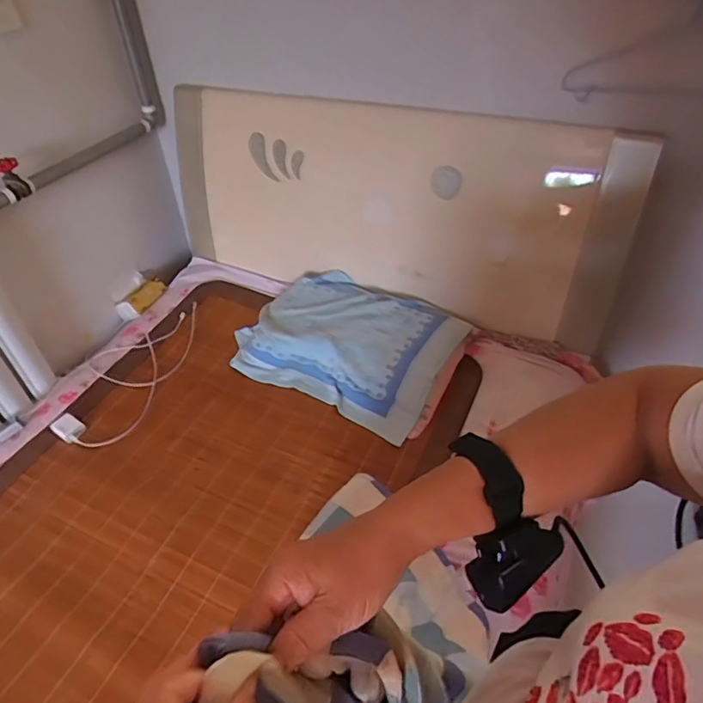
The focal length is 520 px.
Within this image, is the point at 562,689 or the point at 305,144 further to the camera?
the point at 305,144

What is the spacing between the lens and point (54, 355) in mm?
1382

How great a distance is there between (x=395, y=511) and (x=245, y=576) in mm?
722

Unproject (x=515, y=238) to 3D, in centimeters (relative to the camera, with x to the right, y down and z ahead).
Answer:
(37.2, -25.7, 118.4)

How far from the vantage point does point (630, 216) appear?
1183 millimetres

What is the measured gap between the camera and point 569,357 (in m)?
1.228

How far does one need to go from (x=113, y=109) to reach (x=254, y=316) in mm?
671

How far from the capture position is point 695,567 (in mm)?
262

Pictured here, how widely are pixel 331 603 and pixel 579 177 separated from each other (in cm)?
182.0

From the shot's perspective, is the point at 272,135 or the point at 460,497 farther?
the point at 272,135

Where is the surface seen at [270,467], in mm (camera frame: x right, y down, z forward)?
(-173, 248, 1113)

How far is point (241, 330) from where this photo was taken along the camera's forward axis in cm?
140.6

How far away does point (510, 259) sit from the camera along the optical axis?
1.233 m

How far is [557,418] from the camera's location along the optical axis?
37.6cm

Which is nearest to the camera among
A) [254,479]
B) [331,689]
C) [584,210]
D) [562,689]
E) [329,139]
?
[562,689]

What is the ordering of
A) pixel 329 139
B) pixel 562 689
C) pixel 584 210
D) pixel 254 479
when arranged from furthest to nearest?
pixel 584 210 → pixel 329 139 → pixel 254 479 → pixel 562 689

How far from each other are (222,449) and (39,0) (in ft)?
3.720

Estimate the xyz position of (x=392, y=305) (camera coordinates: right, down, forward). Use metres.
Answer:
(0.104, -0.117, 1.329)

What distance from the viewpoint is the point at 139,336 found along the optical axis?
4.589ft

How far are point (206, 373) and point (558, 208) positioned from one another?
1.007 metres

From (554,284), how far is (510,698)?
1083 mm

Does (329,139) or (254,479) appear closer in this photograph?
(254,479)

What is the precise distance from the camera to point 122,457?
44.77 inches
